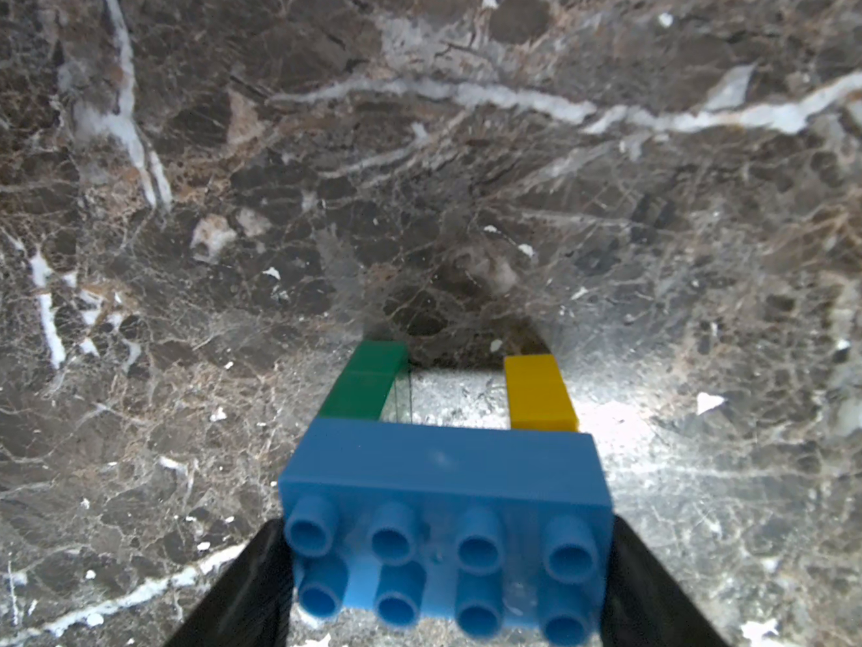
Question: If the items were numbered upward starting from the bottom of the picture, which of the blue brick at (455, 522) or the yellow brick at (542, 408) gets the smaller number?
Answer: the blue brick

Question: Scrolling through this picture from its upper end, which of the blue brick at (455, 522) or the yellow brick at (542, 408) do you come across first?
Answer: the yellow brick

